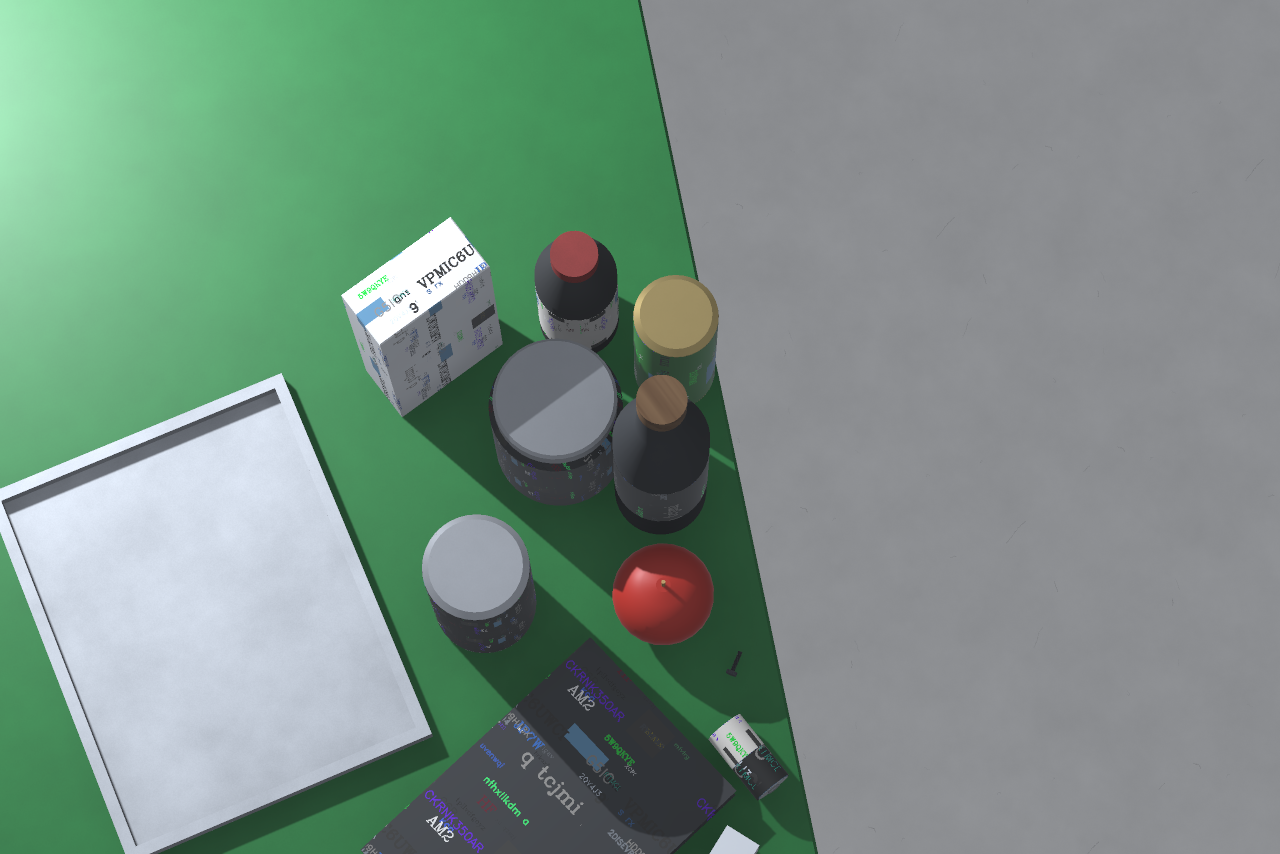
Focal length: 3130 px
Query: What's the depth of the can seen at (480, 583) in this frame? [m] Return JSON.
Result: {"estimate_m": 1.91}
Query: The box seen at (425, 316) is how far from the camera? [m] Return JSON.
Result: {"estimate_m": 1.90}
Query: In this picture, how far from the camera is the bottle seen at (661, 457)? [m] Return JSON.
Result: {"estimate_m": 1.88}
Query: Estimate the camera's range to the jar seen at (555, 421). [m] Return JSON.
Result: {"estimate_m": 1.93}
